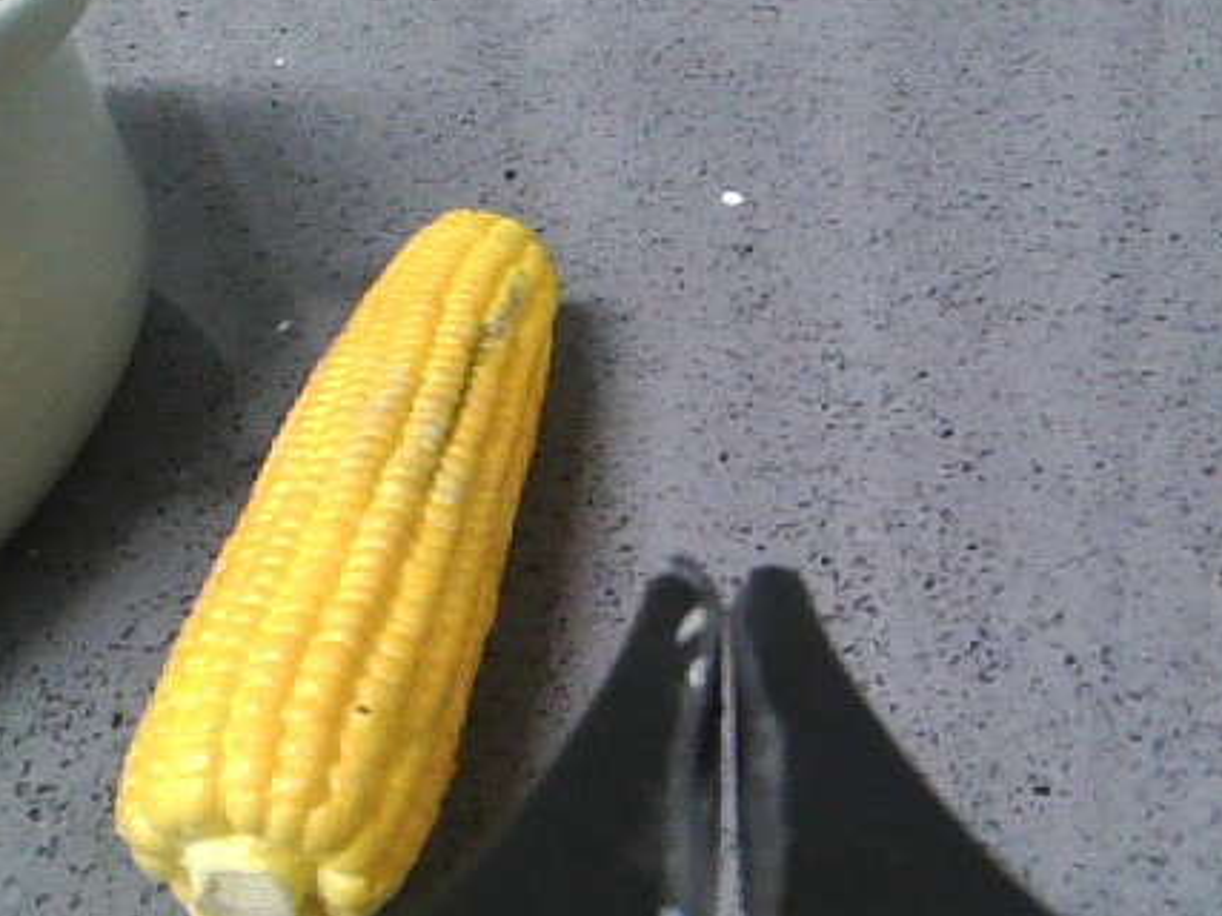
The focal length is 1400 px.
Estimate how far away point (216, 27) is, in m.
0.486
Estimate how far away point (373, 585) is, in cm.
22.5
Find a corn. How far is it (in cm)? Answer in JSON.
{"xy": [296, 742], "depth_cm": 20.4}
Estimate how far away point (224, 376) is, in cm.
34.1
